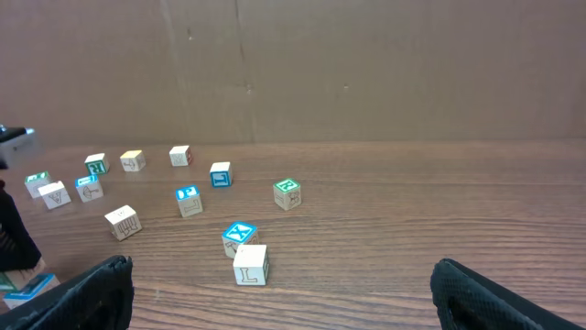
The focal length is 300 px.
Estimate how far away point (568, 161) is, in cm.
48.4
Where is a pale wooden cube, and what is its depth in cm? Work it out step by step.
Position in the image: (251, 260)
Edge pixels: (250, 245), (250, 284)
Size in the image = 284 − 245 = 39 px
True size ≈ 3.9 cm
Distance = focal length × true size / size in the image = 300 × 3.9 / 39 = 30.0 cm
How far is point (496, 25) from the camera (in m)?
0.50
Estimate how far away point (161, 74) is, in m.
0.61
